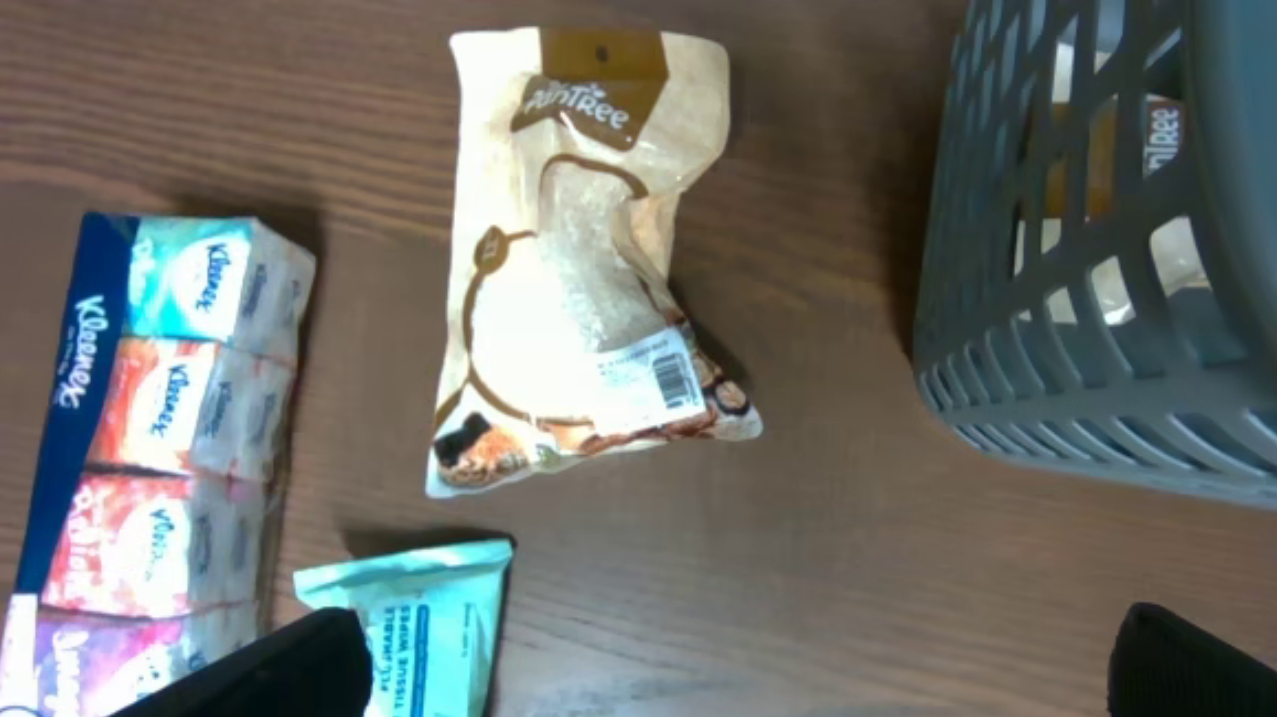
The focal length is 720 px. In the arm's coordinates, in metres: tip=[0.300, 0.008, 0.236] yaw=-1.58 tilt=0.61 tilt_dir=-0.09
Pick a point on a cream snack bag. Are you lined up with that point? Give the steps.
Cream snack bag: pixel (581, 376)
Going straight down, the gripper lands at: (674, 548)
Offset right in the picture ≈ -0.043 m
Offset up in the picture ≈ 0.078 m
Picture right, in the arm's axes = (cos(yaw), sin(yaw)) = (cos(-1.58), sin(-1.58)) = (-0.009, -1.000)
Picture up, in the arm's axes = (-sin(yaw), cos(yaw)) = (1.000, -0.009)
Move = offset right * picture right + offset up * picture up = -0.043 * (-0.009, -1.000) + 0.078 * (1.000, -0.009) = (0.078, 0.042) m
New position = tip + move = (0.300, 0.008) + (0.078, 0.042) = (0.378, 0.050) m
Length of the move = sqrt(0.078^2 + 0.042^2) = 0.089 m
Lined up (within 0.02 m)? 0.089 >= 0.02, so no
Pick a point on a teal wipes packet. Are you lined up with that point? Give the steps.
Teal wipes packet: pixel (420, 594)
Going straight down, the gripper lands at: (674, 548)
Offset right in the picture ≈ -0.107 m
Offset up in the picture ≈ -0.018 m
Picture right, in the arm's axes = (cos(yaw), sin(yaw)) = (cos(-1.58), sin(-1.58)) = (-0.009, -1.000)
Picture up, in the arm's axes = (-sin(yaw), cos(yaw)) = (1.000, -0.009)
Move = offset right * picture right + offset up * picture up = -0.107 * (-0.009, -1.000) + (-0.018) * (1.000, -0.009) = (-0.017, 0.107) m
New position = tip + move = (0.300, 0.008) + (-0.017, 0.107) = (0.283, 0.115) m
Length of the move = sqrt((-0.017)^2 + 0.107^2) = 0.108 m
Lined up (within 0.02 m)? 0.108 >= 0.02, so no
